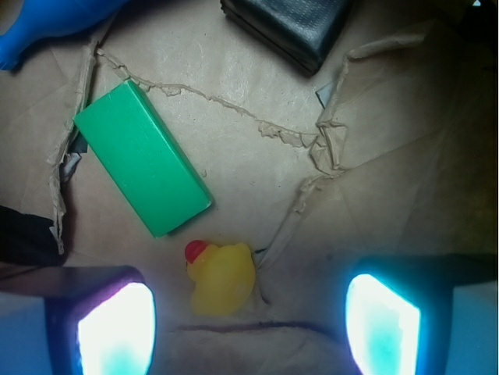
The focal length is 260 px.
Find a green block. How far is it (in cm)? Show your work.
Position in the image: (125, 132)
Edges: (102, 97), (185, 220)
Size in pixels = sqrt((185 - 102)^2 + (220 - 97)^2) = 148 px
Physical size ≈ 6.1 cm
Distance from the camera = focal length * physical size / size in pixels = 260 * 6.1 / 148 = 10.7 cm
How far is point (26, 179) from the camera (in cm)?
11.9
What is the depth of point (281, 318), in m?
0.126
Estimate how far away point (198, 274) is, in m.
0.106
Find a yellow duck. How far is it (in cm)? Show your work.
Position in the image: (222, 271)
Edges: (220, 247), (220, 315)
Size in pixels = 315 - 247 = 68 px
Physical size ≈ 2.8 cm
Distance from the camera = focal length * physical size / size in pixels = 260 * 2.8 / 68 = 10.7 cm
